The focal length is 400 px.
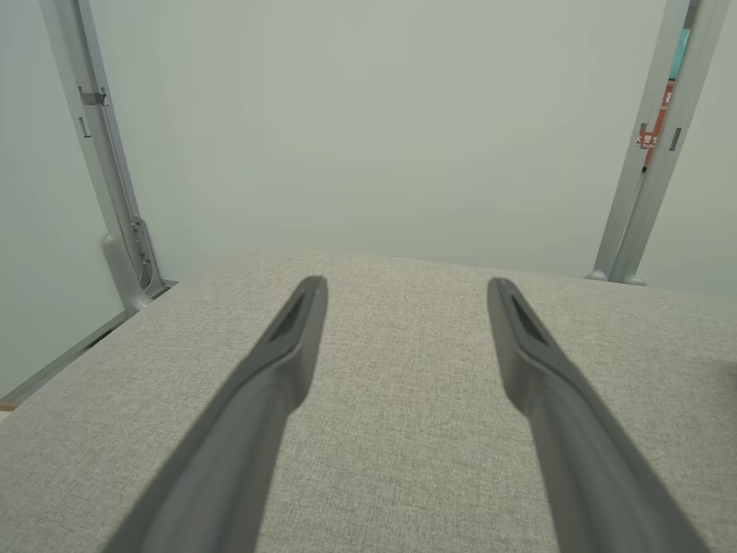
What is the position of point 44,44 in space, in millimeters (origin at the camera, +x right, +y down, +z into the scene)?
(-505, -362, 619)

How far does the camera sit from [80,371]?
0.326m

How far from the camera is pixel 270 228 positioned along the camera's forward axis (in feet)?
2.769

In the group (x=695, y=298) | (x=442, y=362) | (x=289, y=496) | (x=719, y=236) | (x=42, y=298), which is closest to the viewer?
(x=289, y=496)

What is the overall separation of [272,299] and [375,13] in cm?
49.5

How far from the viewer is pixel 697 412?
0.814 ft

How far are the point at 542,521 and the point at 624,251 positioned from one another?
63.0 centimetres

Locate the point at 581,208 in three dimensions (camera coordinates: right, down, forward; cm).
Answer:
(37.1, -11.8, 66.3)

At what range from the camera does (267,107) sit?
0.724m

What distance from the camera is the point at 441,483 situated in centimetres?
21.7

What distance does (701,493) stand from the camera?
20.2 cm

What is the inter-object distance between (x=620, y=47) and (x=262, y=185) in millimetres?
649

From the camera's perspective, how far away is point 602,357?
0.298 metres

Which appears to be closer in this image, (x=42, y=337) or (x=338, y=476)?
(x=338, y=476)

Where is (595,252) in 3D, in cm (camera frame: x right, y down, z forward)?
(41.3, -4.4, 69.2)

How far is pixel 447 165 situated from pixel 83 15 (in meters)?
0.708

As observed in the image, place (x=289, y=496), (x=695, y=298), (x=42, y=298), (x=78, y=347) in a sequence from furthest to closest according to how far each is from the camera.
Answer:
1. (x=78, y=347)
2. (x=42, y=298)
3. (x=695, y=298)
4. (x=289, y=496)

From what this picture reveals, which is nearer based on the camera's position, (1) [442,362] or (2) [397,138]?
(1) [442,362]

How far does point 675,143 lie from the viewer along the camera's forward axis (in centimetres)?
57.9

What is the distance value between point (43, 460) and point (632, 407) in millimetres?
375

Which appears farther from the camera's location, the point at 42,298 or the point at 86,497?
the point at 42,298

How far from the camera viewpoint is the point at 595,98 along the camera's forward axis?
1.907 feet
